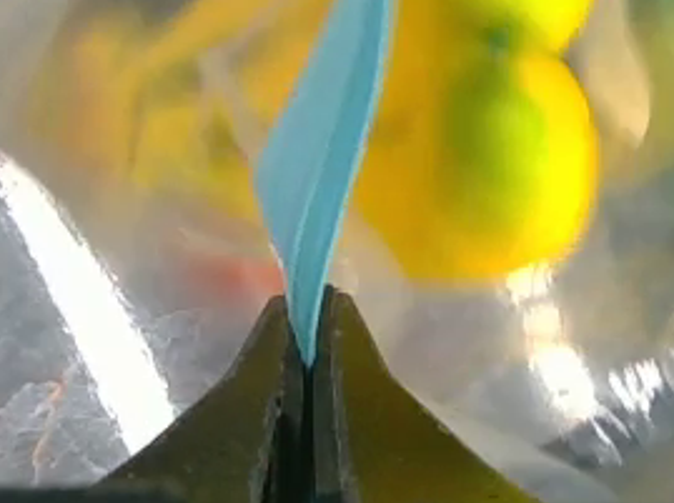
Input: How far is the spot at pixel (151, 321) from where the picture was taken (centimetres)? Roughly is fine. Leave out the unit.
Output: 41
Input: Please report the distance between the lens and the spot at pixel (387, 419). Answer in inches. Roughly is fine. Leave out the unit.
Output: 4
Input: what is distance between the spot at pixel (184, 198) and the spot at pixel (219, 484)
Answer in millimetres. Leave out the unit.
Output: 324
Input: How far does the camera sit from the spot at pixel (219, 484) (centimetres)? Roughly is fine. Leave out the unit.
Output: 8
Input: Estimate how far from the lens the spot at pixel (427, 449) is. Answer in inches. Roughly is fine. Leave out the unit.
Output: 4
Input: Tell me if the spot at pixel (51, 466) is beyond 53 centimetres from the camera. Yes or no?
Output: no
